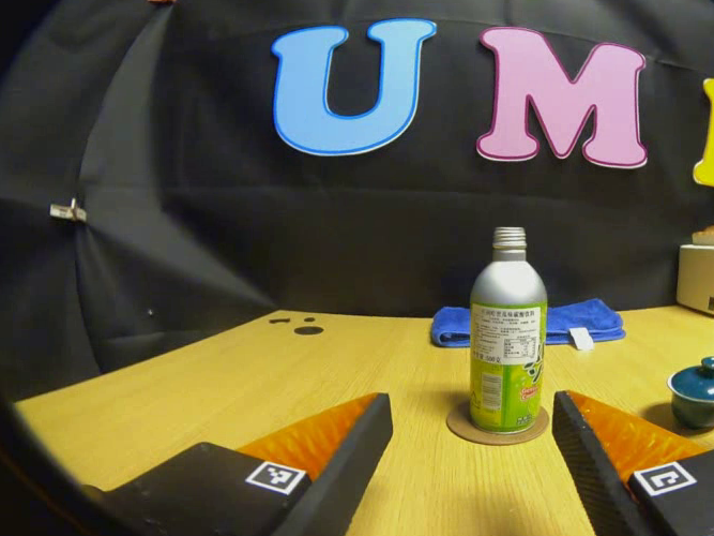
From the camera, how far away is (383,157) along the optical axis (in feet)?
1.816

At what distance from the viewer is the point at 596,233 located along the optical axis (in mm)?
504

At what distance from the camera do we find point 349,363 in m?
0.423

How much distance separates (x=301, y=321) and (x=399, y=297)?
189mm

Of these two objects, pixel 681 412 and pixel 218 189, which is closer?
pixel 681 412

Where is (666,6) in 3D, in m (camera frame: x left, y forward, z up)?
(-0.587, 0.297, 0.664)

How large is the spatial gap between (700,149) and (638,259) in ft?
1.030

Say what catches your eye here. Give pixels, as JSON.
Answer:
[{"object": "water bottle", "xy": [507, 343]}]

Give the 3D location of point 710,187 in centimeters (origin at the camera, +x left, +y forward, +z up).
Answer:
(-69.0, 40.3, 18.1)

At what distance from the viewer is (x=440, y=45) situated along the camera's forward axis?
1.567 ft

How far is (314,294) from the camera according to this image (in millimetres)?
651

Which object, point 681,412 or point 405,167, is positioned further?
point 405,167

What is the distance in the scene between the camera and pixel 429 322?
0.590 metres

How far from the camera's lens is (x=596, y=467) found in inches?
2.69

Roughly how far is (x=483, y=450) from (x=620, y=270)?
1.705ft

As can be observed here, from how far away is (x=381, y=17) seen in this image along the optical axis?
1.595 feet

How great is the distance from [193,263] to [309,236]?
10.83 inches
